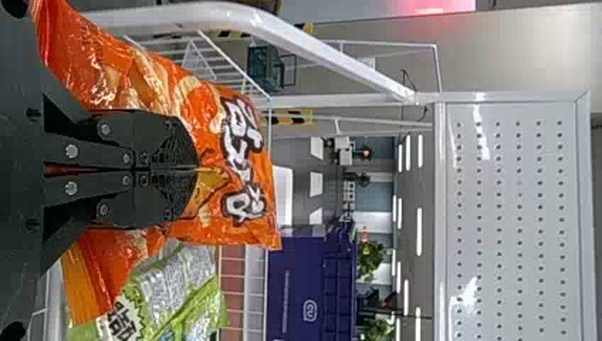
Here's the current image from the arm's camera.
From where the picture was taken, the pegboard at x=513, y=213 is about 41.0 centimetres away.
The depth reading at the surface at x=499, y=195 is 42.0 centimetres.
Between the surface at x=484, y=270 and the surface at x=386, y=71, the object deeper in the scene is the surface at x=386, y=71.
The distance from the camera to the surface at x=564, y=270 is 39.7 centimetres.
